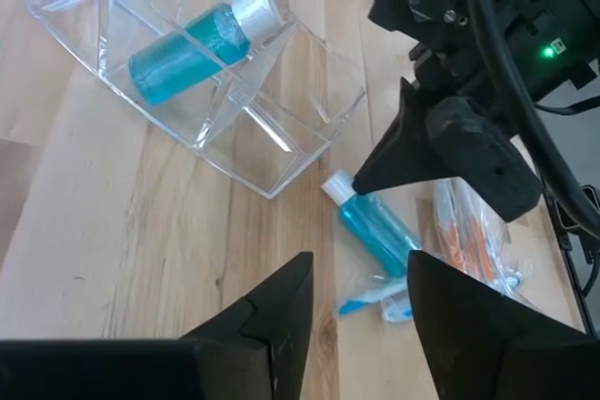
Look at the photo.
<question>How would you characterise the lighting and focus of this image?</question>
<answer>The scene is adequately and fairly evenly lit, although the image is slightly soft in focus.</answer>
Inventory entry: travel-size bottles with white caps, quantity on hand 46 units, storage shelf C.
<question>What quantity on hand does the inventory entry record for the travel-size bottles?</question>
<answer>46 units</answer>
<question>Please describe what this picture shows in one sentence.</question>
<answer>Two black robotic grippers are positioned over a wooden surface with a clear divided container, bottles of blue liquid with white caps, and some items in clear plastic wrapping.</answer>
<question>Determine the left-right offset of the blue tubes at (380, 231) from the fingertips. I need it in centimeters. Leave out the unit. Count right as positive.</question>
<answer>2.5</answer>
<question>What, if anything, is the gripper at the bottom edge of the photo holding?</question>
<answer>The gripper at the bottom edge is open and does not appear to be holding anything.</answer>
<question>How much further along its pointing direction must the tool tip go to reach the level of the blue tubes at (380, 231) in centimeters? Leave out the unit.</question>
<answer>14.9</answer>
